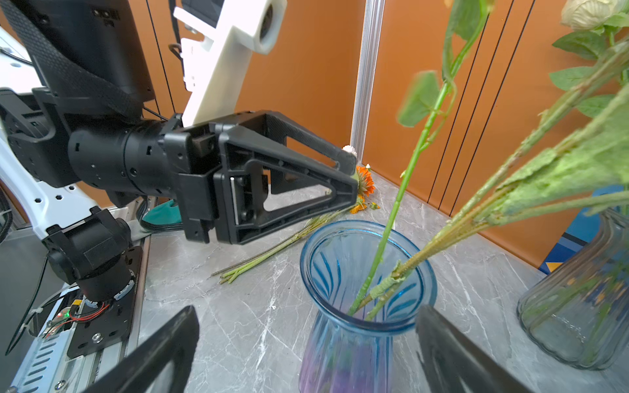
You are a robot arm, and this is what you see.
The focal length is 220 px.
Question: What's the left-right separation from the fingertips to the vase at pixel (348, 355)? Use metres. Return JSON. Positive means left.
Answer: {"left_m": -0.032}

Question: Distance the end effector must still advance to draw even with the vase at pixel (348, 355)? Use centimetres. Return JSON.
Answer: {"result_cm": 4.2}

